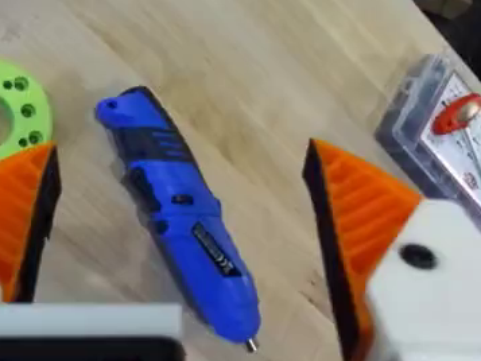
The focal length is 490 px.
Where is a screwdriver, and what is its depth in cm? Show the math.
Position in the image: (179, 209)
Edges: (153, 237), (219, 203)
Apparent size = sqrt((219 - 153)^2 + (237 - 203)^2) = 74 px
Real size ≈ 5.3 cm
Depth = focal length * real size / apparent size = 490 * 5.3 / 74 = 35.1 cm
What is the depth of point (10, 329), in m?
0.10
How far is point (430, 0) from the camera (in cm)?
178.7
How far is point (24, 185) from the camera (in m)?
0.16
